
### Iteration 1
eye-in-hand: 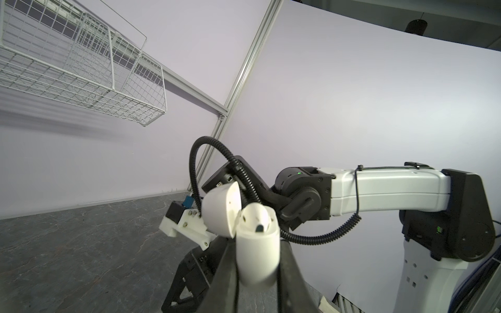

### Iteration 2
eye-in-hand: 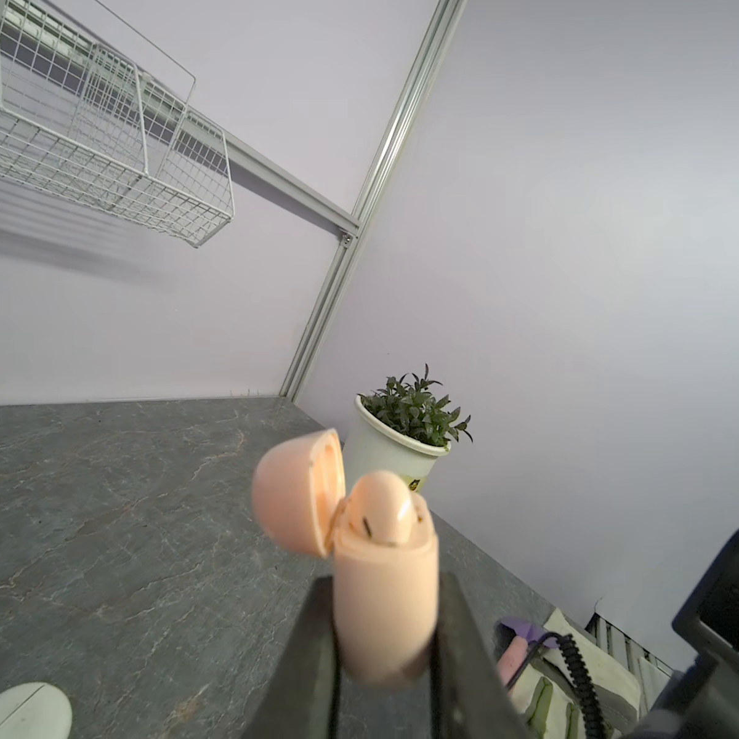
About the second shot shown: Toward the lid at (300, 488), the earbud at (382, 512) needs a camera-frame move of 16 mm to the left, 3 mm up and 4 mm forward.
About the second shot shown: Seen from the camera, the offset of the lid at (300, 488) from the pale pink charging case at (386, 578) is 17 mm to the left, 12 mm up and 9 mm forward.
